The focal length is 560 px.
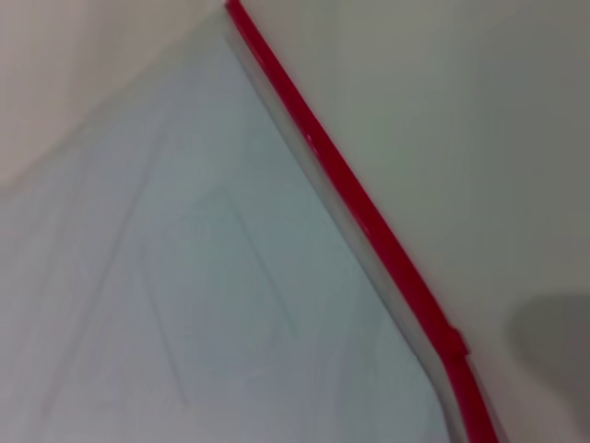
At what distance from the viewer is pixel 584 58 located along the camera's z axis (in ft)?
0.751
